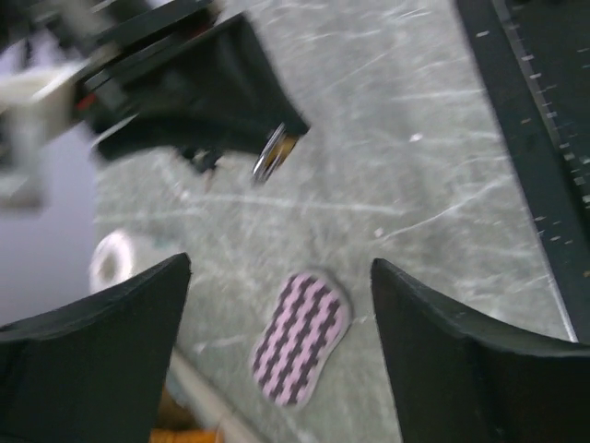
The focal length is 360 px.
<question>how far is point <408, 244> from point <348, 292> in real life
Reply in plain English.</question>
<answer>The distance is about 8.3 cm.</answer>
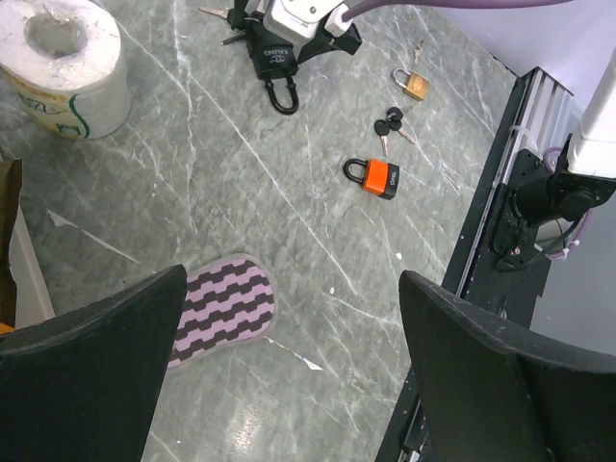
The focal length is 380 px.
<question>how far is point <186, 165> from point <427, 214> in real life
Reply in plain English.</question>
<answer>The distance is about 32.3 cm.</answer>
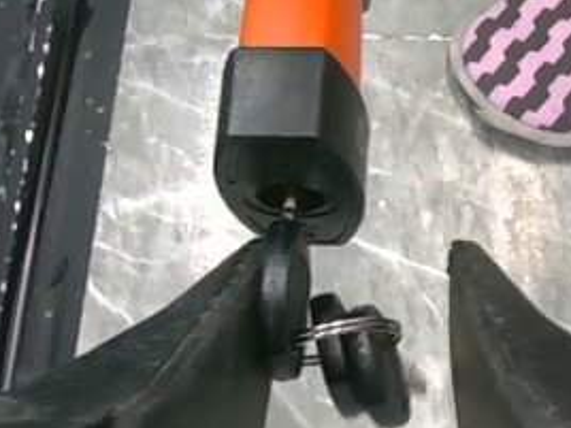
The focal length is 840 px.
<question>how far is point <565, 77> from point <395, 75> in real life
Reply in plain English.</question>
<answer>The distance is about 9.0 cm.</answer>
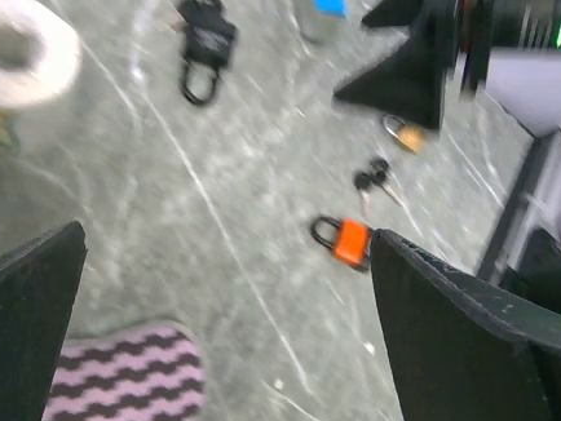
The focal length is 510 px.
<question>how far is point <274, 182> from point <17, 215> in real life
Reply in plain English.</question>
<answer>The distance is about 24.9 cm.</answer>
